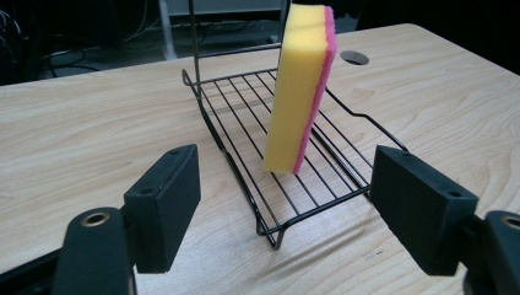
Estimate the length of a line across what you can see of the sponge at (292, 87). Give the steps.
Real span ≈ 2.9 cm
Edge pixels: (275, 84), (322, 93)
Span in the image = √((322 − 275)² + (93 − 84)²) = 48 px
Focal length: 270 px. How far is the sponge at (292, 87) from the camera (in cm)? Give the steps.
Depth = focal length × real span / span in the image = 270 × 2.9 / 48 = 16.3 cm
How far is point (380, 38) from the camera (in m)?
0.515
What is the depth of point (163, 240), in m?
0.069
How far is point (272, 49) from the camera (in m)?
0.435
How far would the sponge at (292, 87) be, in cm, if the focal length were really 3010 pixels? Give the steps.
Depth = focal length × real span / span in the image = 3010 × 2.9 / 48 = 181.9 cm
